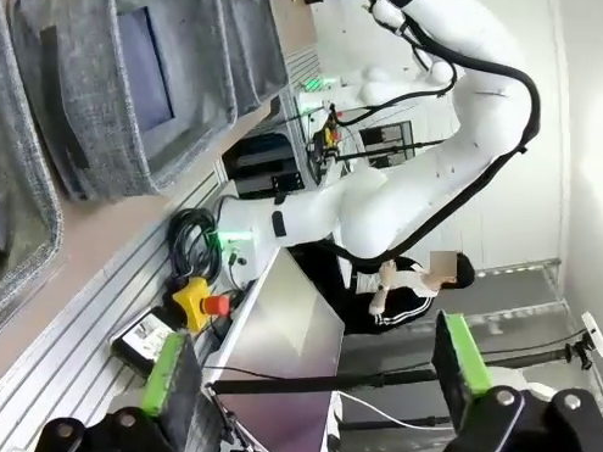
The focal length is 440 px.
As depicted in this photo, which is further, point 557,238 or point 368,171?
point 557,238

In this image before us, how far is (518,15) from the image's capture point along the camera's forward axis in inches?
101.73

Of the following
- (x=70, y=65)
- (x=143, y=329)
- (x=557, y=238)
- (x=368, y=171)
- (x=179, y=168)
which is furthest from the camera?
(x=557, y=238)

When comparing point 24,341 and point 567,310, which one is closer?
point 24,341

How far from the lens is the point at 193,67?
579 millimetres

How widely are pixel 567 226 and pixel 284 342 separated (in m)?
3.106

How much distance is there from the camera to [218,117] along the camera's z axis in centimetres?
59.7

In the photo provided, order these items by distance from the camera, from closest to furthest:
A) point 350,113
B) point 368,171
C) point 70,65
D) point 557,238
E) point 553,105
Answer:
point 70,65 < point 368,171 < point 350,113 < point 553,105 < point 557,238

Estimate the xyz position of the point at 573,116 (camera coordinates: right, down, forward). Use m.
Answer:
(1.985, -0.790, 2.733)

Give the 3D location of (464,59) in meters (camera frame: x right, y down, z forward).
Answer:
(0.240, -0.243, 0.585)

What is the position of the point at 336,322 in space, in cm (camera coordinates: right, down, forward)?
(11.3, 30.7, 138.5)

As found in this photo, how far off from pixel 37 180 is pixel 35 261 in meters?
0.056

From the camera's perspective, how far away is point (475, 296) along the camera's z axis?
3.601m

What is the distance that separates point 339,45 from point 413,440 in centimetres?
284.0

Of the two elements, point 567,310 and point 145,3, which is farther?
point 567,310

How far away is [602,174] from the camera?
8.017 ft

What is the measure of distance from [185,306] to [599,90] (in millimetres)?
2751

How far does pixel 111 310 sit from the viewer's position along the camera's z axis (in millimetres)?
620

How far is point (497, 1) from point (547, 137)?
1.090m

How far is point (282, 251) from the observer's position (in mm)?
1234

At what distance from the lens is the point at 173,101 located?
1.899 feet

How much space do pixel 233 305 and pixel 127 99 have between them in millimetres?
729

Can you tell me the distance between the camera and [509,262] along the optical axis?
11.811 ft
